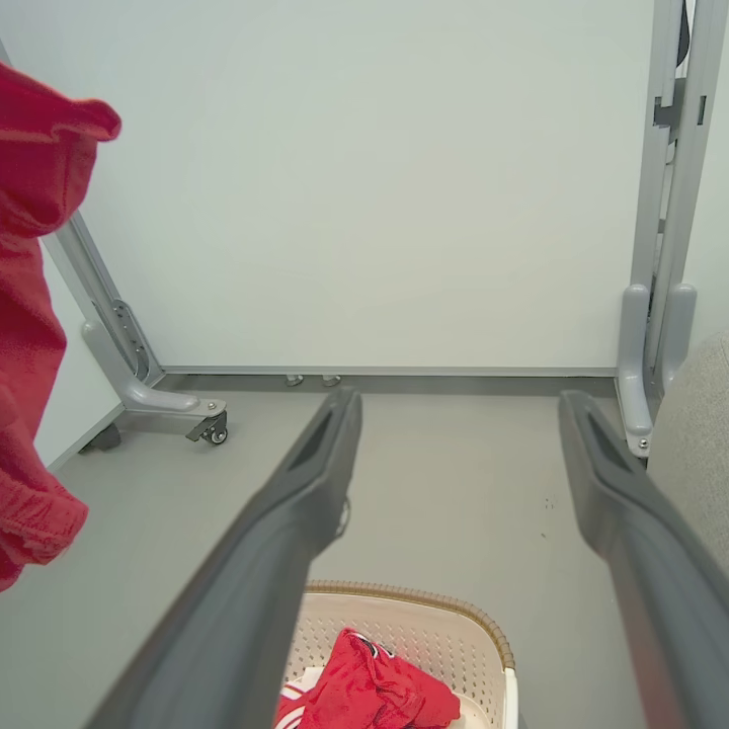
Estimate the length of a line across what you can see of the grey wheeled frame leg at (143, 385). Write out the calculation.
True span ≈ 27.5 cm
Opposite edges: (92, 353), (223, 436)
Span in pixels = √((223 - 92)² + (436 - 353)²) = 155 px
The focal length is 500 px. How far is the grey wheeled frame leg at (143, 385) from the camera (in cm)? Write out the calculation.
Depth = focal length × true span / span in pixels = 500 × 27.5 / 155 = 88.7 cm
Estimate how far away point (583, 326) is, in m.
0.832
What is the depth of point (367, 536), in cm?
73.0
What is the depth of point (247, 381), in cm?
111.5
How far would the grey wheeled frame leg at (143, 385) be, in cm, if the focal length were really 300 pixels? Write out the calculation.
Depth = focal length × true span / span in pixels = 300 × 27.5 / 155 = 53.2 cm
